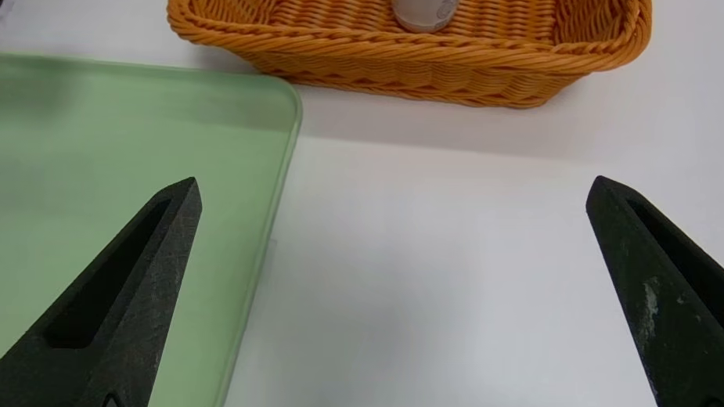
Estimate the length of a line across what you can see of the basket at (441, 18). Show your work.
Real size ≈ 29.3 cm
Endpoints: (168, 18), (650, 18)
Size in the image = 650 − 168 = 482 px
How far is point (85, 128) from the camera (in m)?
0.400
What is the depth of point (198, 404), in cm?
30.1
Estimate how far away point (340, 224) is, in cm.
34.8
